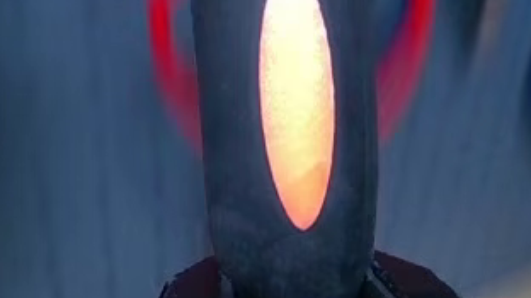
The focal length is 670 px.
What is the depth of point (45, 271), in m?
0.302
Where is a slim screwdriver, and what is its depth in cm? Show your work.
Location: (291, 147)
Edge pixels: (214, 246), (372, 235)
Size in pixels = sqrt((372 - 214)^2 + (246 - 235)^2) = 158 px
Real size: about 2.2 cm
Distance from the camera = focal length * real size / size in pixels = 670 * 2.2 / 158 = 9.3 cm
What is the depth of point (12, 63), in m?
0.250
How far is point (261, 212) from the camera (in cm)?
9.0
